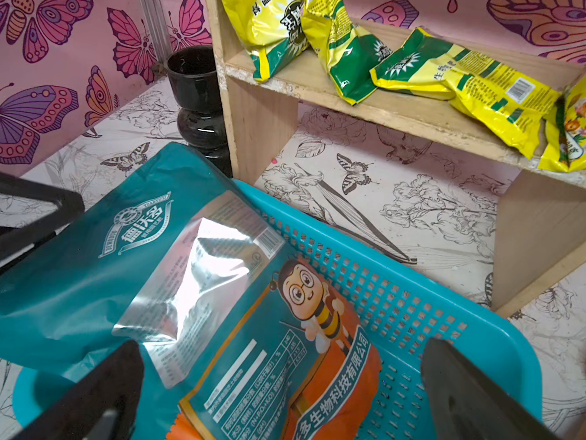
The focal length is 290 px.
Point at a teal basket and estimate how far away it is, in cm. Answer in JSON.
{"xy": [409, 311], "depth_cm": 28.8}
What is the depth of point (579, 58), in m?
0.458
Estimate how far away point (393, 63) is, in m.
0.291
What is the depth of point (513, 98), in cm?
25.8
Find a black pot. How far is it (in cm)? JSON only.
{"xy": [189, 65], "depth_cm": 42.5}
